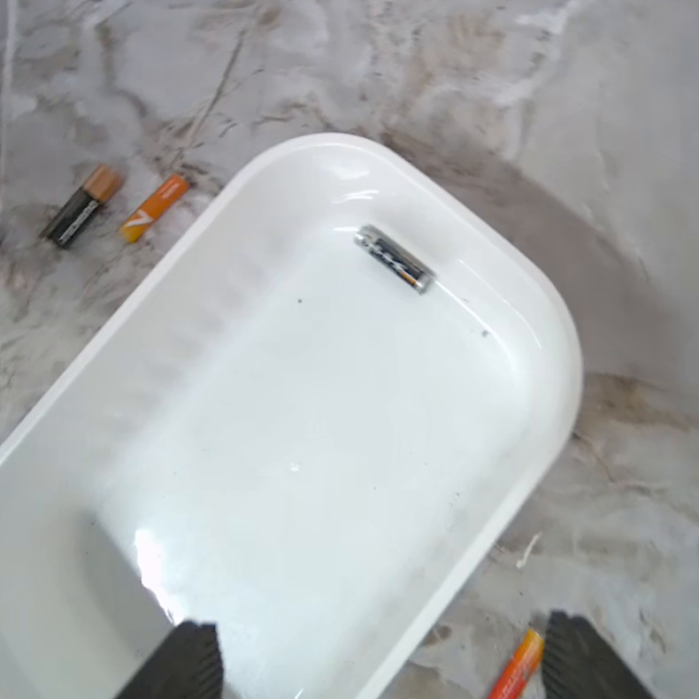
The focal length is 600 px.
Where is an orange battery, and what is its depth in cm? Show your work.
Position in the image: (176, 186)
Opposite edges: (123, 238), (183, 177)
Size in pixels = √((183 − 123)² + (238 − 177)²) = 86 px
Actual size ≈ 4.3 cm
Distance from the camera = focal length × actual size / size in pixels = 600 × 4.3 / 86 = 30.0 cm
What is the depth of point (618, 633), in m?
0.252
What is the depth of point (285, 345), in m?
0.298
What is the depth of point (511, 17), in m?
0.324
